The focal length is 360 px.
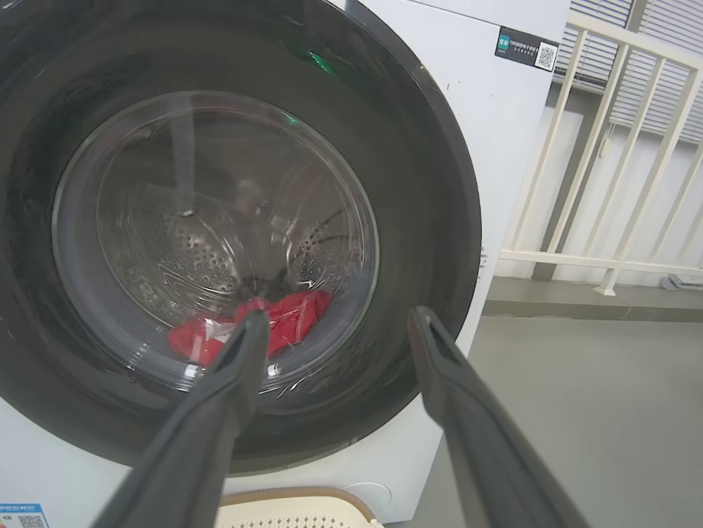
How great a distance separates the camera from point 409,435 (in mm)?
477

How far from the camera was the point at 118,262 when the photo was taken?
0.367 metres

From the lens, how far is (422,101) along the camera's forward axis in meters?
0.268

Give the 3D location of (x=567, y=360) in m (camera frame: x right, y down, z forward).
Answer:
(0.654, 0.292, 1.087)

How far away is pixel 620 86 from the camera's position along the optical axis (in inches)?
49.07

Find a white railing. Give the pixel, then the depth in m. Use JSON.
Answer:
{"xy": [652, 146], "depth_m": 1.353}

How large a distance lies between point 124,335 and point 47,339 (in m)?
0.065

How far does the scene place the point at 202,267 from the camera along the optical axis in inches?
16.18

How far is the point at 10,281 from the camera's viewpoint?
28.5cm

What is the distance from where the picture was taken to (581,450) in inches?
30.64

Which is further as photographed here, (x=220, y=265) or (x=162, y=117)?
(x=220, y=265)

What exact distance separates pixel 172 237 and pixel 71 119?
0.514 feet

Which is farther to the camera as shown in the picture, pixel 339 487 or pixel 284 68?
pixel 339 487

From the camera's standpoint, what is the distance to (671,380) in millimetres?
1033

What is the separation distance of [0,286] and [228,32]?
0.892 feet

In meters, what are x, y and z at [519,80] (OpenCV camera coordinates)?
(0.155, -0.170, 0.325)

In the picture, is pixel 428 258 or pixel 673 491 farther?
pixel 673 491

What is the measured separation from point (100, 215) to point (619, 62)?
5.176ft
